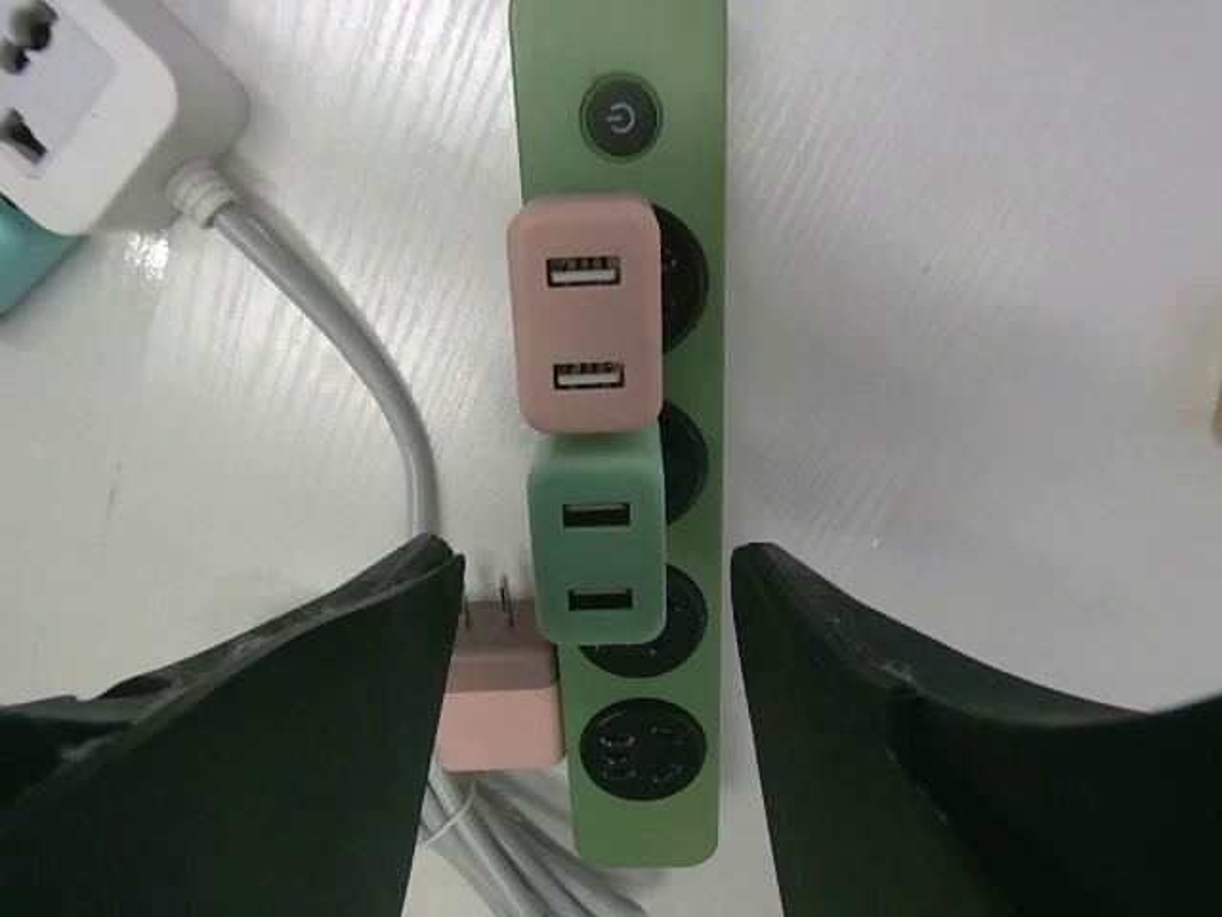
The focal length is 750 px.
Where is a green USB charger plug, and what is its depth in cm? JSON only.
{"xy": [596, 488], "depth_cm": 13.9}
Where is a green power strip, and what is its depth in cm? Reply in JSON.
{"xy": [617, 77], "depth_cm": 15.7}
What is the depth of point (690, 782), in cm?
22.3
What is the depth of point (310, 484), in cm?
22.1
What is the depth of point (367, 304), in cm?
20.2
